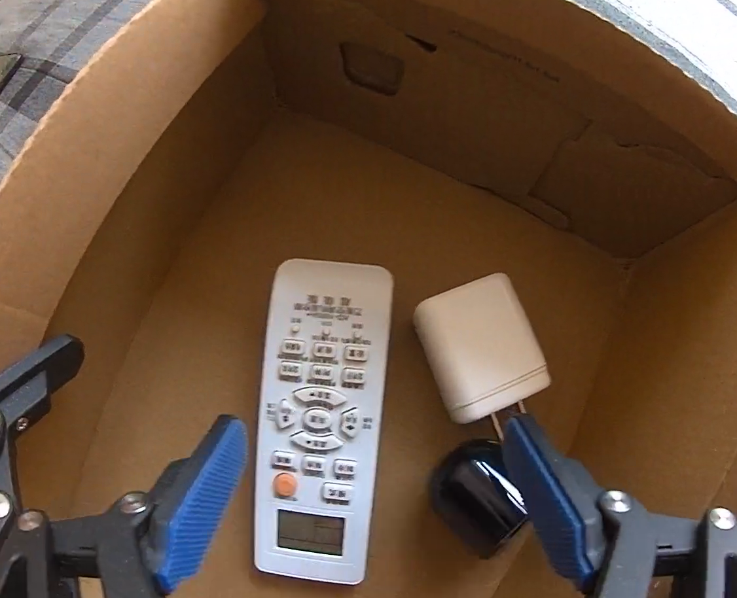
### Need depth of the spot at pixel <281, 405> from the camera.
147 mm

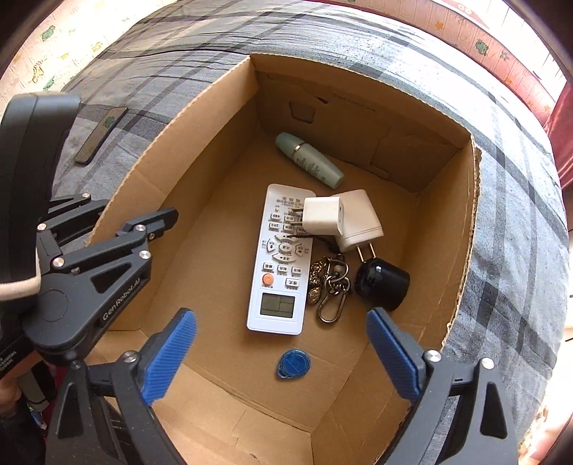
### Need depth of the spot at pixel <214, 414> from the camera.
133 mm

